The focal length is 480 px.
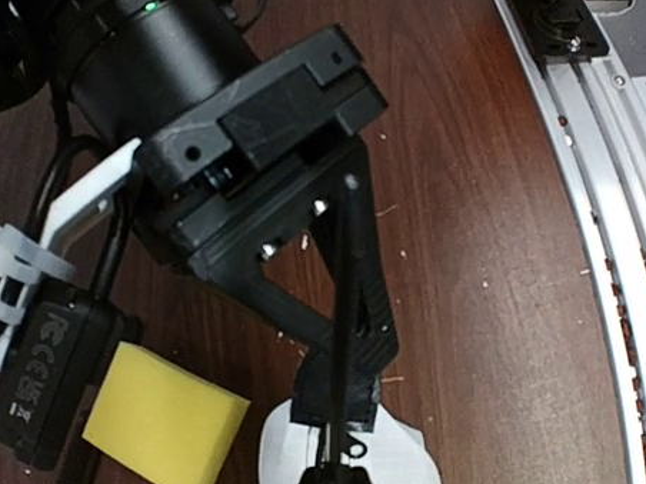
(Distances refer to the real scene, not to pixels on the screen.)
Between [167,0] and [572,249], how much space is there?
10.80 inches

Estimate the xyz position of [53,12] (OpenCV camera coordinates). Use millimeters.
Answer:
(-80, -68, 116)

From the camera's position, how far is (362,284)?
0.16 metres

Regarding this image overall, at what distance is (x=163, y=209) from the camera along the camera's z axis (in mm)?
123

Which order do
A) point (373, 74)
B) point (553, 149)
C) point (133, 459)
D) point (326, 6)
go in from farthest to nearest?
1. point (326, 6)
2. point (373, 74)
3. point (553, 149)
4. point (133, 459)

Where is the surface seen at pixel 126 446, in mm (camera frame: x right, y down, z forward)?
(-118, 123, 255)

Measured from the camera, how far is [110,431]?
26.0 cm

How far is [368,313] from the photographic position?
0.16 metres

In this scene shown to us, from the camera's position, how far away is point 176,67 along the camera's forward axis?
0.12m

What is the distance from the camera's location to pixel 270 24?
0.39 metres

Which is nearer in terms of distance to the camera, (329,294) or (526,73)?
(329,294)

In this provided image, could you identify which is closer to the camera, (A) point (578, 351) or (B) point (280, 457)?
(B) point (280, 457)

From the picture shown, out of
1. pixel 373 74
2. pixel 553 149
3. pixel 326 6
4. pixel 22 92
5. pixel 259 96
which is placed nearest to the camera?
pixel 259 96

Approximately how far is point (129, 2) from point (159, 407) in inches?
8.77

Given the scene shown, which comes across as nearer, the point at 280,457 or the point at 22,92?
the point at 22,92

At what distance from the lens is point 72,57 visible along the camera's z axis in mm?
121

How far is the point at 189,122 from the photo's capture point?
9.9cm

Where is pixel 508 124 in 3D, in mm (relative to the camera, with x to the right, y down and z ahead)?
(133, -84, 322)

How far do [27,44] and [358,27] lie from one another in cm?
29.9

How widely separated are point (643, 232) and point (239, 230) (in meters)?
0.28

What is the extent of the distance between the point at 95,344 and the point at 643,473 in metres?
0.30

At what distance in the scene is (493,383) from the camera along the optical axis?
0.27 metres
